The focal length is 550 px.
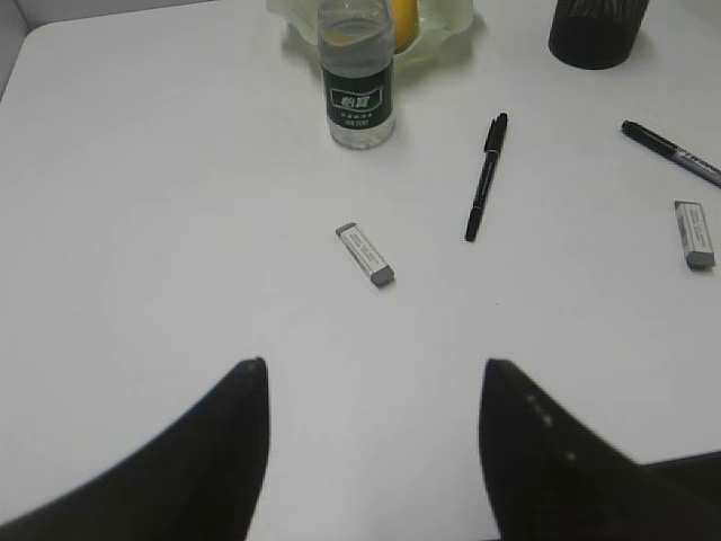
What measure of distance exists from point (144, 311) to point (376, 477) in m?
0.201

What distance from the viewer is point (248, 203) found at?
457mm

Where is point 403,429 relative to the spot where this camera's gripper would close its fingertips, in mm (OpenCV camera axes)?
(24, 78, 218)

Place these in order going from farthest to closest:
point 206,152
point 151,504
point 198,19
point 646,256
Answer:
point 198,19 → point 206,152 → point 646,256 → point 151,504

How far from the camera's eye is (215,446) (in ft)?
0.278

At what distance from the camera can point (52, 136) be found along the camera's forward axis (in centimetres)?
52.0

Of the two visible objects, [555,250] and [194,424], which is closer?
[194,424]

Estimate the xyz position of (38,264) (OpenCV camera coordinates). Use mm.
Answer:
(-248, 11, 431)

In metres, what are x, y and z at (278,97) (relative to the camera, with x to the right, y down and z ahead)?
(-0.079, -0.147, 0.536)

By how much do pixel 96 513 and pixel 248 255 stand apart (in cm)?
36.4

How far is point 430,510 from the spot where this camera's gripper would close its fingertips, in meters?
0.226

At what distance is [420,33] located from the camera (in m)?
0.571

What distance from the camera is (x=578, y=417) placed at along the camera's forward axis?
0.338 meters

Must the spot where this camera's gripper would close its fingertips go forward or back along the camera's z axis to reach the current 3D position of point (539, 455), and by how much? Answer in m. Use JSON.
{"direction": "back", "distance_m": 0.036}

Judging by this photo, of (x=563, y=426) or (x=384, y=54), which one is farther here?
(x=384, y=54)

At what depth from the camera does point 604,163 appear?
0.459m

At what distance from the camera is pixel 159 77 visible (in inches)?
22.27

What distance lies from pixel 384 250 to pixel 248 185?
13.5 cm

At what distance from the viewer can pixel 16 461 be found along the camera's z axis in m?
0.341

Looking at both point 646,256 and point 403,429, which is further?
point 646,256

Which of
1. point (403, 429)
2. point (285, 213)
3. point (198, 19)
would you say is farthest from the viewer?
point (198, 19)

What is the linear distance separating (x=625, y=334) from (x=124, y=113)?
18.61 inches

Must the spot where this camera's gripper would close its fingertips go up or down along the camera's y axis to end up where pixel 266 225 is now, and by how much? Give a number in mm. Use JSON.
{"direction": "up", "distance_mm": 51}

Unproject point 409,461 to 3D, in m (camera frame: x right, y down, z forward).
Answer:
(0.029, 0.125, 0.328)

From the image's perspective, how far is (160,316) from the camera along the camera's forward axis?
1.303ft

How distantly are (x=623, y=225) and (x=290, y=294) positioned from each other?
0.255 m

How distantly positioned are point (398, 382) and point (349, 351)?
3.9 cm
